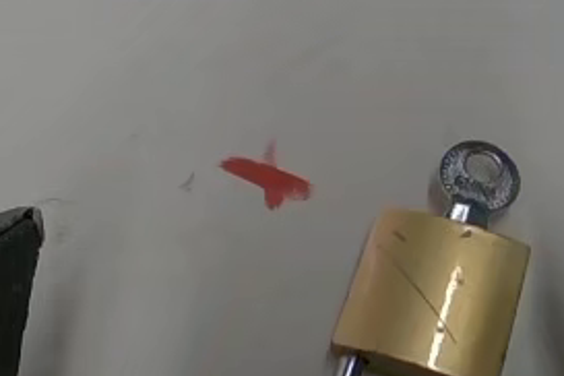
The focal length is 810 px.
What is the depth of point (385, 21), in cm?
13.6
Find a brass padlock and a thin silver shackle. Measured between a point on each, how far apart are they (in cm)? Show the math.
Brass padlock: at (430, 308), depth ~ 10.7 cm
Thin silver shackle: at (480, 174), depth ~ 12.0 cm
Offset in the image plane ~ 2.1 cm
Depth offset = 12.0 - 10.7 = 1.3 cm
Total distance = sqrt(offset in the image plane**2 + depth offset**2) = sqrt(2.1**2 + 1.3**2) = 2.5 cm
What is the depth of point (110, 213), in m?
0.128
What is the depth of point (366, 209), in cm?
12.1
